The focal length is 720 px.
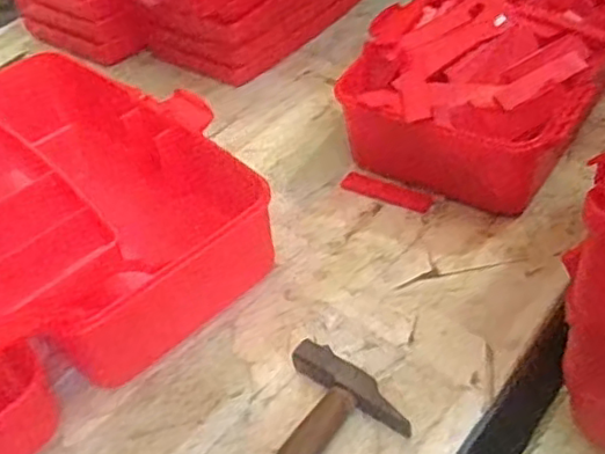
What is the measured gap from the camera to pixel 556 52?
2.065ft

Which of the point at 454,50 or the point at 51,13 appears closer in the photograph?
the point at 454,50

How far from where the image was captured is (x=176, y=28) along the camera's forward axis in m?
0.82

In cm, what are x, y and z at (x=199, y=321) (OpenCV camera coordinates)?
(-8.1, 7.6, 58.2)

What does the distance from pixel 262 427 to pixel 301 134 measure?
340 mm

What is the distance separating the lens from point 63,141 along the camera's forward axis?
0.74 m

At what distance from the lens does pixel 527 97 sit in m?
0.59

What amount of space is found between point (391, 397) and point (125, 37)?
58.6 cm

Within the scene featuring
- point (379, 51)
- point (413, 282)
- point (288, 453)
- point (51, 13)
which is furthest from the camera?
point (51, 13)

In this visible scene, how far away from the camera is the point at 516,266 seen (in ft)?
1.92

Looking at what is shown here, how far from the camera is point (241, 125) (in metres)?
0.79

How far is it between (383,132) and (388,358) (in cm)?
20.1

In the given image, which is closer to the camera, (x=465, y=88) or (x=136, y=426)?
(x=136, y=426)

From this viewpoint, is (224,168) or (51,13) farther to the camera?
(51,13)

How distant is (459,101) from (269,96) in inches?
10.13

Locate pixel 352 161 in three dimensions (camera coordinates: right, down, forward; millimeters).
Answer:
(50, -64, 708)

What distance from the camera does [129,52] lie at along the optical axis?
911 mm

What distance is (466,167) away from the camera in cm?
61.0

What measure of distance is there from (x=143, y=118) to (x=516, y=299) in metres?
0.37

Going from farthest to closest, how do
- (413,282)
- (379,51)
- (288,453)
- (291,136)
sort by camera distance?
(291,136) > (379,51) > (413,282) > (288,453)

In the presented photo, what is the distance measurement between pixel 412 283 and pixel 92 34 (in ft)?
1.78

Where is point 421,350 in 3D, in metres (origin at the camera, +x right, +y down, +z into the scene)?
(0.090, 0.093, 0.537)

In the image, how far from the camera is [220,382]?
1.787 feet
